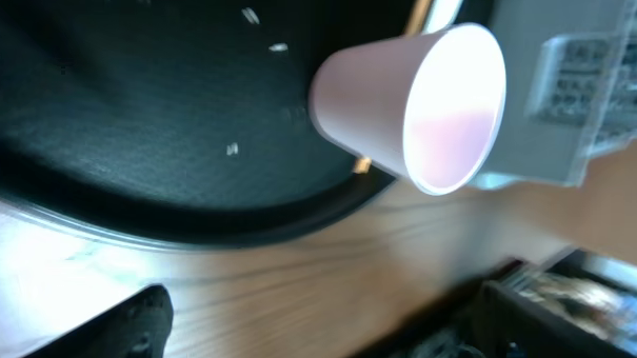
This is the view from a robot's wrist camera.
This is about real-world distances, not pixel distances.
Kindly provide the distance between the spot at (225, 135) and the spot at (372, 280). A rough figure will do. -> 8 inches
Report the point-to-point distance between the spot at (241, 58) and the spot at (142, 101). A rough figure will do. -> 2 inches
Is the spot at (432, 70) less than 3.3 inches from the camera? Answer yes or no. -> No
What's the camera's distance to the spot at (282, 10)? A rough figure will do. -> 7 inches
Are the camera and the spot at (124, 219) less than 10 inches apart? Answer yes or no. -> Yes
